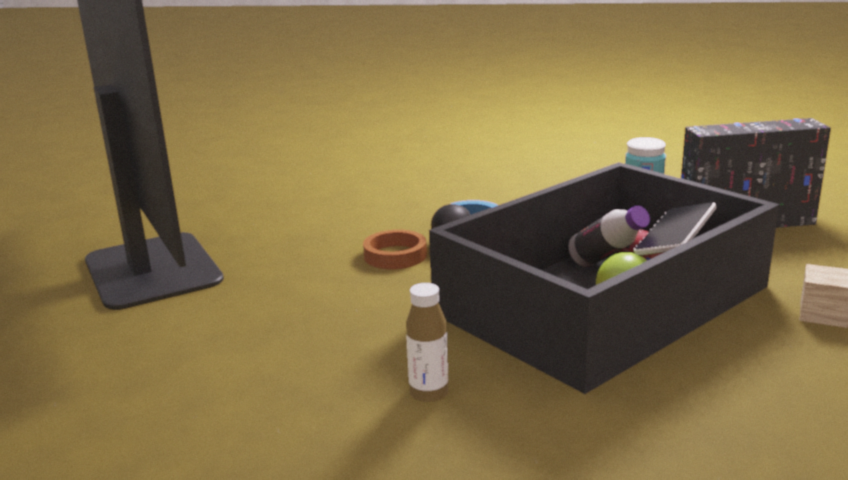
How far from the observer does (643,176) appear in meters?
1.241

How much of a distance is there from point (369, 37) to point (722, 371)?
94.22 inches

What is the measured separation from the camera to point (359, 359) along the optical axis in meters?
1.014

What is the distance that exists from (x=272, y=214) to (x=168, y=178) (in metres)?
0.497

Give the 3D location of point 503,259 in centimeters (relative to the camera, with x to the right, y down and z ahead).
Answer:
(9.2, 2.3, 97.5)

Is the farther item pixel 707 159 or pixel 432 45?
pixel 432 45

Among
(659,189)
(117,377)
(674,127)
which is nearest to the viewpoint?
(117,377)

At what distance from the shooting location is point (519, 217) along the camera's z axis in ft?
3.783

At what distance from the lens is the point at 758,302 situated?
1.107 m

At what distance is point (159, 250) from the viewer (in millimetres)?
1319

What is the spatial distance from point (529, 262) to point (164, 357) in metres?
0.508

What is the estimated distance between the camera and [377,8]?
12.508 ft

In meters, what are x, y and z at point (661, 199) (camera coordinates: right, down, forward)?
(0.346, -0.059, 1.228)

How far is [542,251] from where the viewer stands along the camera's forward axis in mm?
1206

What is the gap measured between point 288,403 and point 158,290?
14.03 inches

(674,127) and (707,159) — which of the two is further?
(674,127)

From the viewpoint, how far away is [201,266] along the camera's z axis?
4.125 feet
